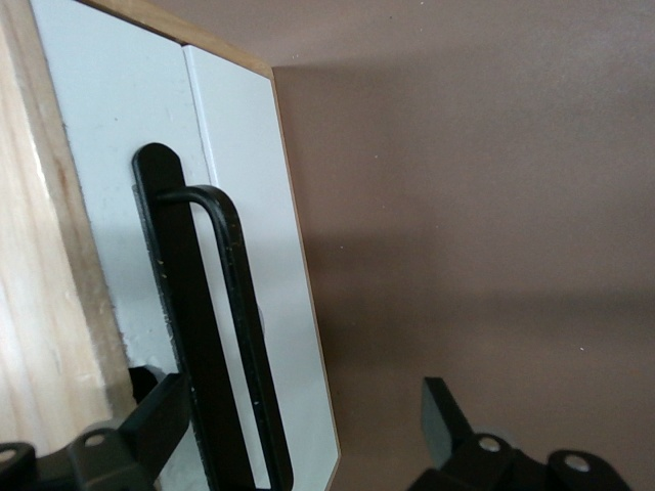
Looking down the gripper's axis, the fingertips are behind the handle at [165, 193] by 0.5 inches.
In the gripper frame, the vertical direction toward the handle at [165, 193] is up.
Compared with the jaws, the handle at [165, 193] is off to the left.
